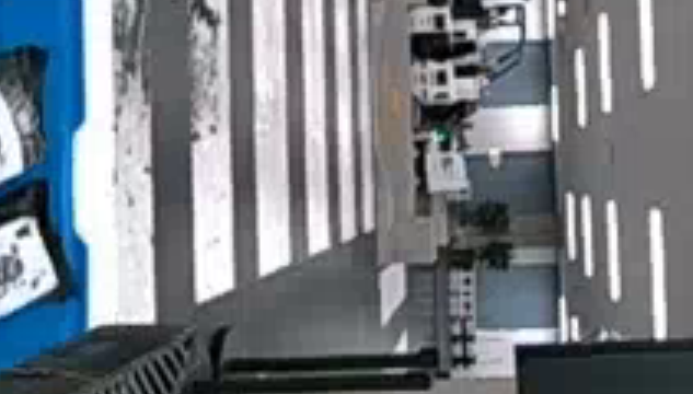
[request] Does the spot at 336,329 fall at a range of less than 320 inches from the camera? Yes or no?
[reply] yes
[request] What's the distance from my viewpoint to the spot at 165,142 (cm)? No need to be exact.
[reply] Its depth is about 261 centimeters.
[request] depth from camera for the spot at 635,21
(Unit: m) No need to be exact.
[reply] About 6.56 meters.
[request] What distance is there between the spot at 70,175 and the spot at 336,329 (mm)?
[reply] Roughly 4623 millimeters.
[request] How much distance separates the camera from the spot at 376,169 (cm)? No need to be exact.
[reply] The camera is 695 centimeters from the spot at 376,169.
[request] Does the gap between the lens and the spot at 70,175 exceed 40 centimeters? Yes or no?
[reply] yes
